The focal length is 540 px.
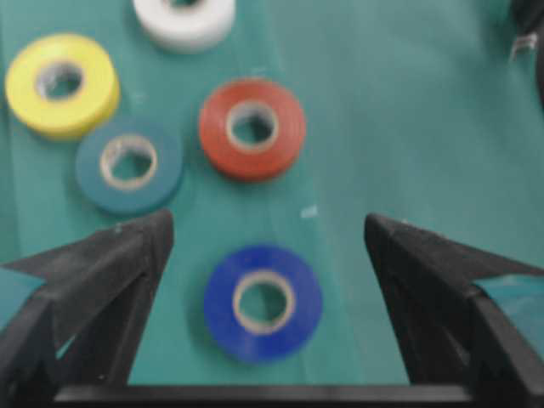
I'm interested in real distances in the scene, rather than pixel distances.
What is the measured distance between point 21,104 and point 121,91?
2.86 inches

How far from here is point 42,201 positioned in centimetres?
37.9

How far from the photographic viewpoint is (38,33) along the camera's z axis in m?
0.429

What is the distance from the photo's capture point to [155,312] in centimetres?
35.8

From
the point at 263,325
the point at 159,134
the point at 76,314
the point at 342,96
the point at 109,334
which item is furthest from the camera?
the point at 342,96

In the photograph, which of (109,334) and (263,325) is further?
(263,325)

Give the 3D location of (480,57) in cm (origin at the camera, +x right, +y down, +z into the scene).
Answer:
(17.9, -11.7, 44.2)

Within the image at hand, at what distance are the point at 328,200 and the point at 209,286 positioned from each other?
11.0cm

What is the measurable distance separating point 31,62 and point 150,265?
31.6cm

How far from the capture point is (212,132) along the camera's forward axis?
38.5 cm

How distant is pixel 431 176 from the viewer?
40.6 centimetres

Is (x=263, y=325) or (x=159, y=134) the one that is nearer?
(x=263, y=325)

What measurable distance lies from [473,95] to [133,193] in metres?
0.275

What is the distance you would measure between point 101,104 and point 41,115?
4.3 cm

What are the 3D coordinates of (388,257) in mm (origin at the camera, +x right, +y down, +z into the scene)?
(31, 14, 134)

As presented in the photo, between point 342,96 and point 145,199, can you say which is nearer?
point 145,199

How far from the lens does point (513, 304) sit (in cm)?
8.2

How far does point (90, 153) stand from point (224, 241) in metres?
0.111

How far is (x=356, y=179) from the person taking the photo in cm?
40.1

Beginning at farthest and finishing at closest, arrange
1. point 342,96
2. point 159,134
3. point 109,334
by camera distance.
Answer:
point 342,96 → point 159,134 → point 109,334

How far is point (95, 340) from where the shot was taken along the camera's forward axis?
0.122m

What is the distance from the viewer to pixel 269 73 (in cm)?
42.8

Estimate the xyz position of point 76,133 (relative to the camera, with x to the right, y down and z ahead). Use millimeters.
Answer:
(-135, -48, 390)
